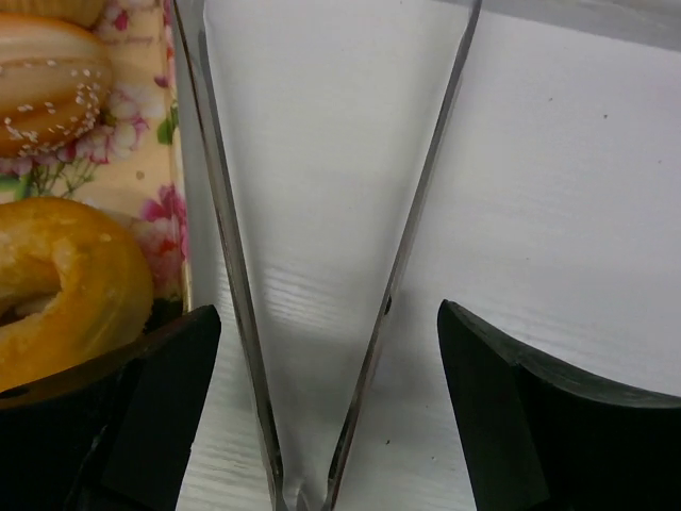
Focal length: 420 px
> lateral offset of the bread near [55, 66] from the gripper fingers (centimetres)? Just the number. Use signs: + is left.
9.2
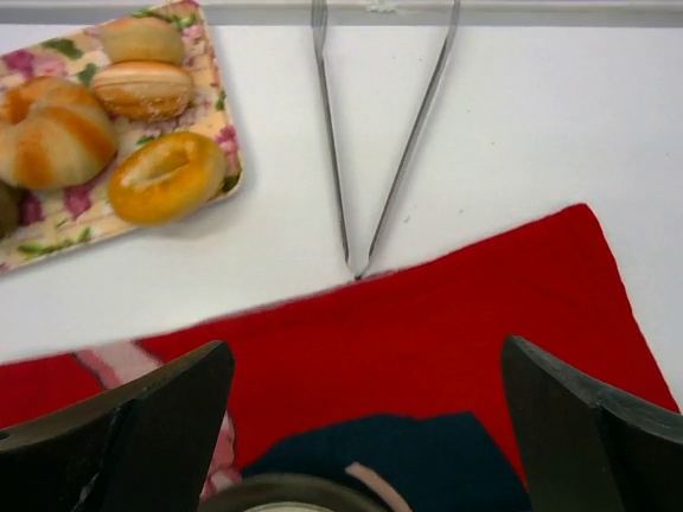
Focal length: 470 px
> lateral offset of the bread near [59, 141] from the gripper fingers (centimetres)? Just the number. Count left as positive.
25.0
